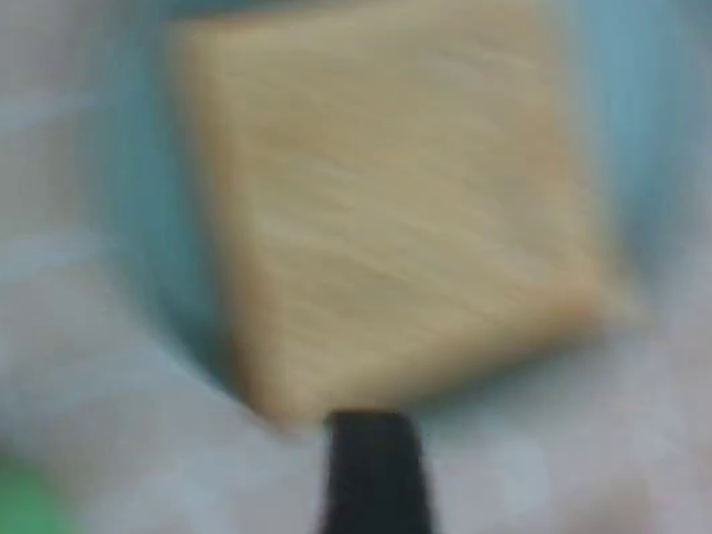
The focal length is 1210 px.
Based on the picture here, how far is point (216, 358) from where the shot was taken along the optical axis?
0.327 metres

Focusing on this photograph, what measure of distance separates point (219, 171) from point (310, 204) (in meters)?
0.028

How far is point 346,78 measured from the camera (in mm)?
301

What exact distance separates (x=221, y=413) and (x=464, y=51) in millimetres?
122

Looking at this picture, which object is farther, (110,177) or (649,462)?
(649,462)

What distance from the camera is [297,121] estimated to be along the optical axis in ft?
0.969

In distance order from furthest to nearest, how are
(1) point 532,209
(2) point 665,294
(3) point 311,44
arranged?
(2) point 665,294, (1) point 532,209, (3) point 311,44

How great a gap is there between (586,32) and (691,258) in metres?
0.084

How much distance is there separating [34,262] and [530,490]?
0.564ft

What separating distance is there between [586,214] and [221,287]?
0.101 meters

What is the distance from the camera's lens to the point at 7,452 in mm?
323

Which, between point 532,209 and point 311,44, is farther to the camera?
point 532,209

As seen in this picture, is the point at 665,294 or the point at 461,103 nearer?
the point at 461,103

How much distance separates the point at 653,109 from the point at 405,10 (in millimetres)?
121

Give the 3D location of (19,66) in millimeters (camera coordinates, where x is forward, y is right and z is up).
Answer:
(317, -91, 54)

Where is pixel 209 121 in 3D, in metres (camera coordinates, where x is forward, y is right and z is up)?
(0.307, -0.037, 0.037)

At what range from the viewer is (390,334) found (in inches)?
12.15

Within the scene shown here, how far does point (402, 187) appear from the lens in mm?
309

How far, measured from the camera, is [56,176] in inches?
12.75

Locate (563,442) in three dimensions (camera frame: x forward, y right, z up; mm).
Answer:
(396, 64, -55)

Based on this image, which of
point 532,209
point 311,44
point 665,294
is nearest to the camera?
point 311,44

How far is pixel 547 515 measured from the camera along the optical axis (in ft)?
1.296

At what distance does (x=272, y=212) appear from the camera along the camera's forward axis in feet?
0.966
